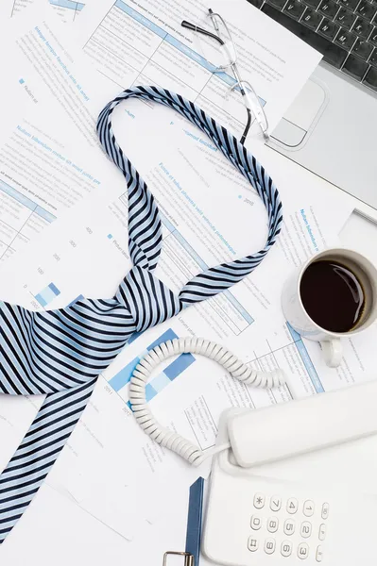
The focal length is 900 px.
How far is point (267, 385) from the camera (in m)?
0.891
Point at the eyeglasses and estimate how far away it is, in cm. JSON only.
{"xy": [233, 67], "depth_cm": 93.5}
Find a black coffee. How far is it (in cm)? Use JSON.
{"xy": [332, 295], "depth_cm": 87.4}
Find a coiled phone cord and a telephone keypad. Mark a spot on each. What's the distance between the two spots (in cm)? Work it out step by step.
Coiled phone cord: at (201, 350), depth ≈ 88.1 cm
Telephone keypad: at (289, 526), depth ≈ 84.9 cm
Offset in the image plane ≈ 18.4 cm
Depth offset = 88.1 - 84.9 = 3.2 cm
Total distance = sqrt(offset in the image plane^2 + depth offset^2) = sqrt(18.4^2 + 3.2^2) = 18.7 cm
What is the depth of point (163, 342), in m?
0.883
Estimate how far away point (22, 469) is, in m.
0.842
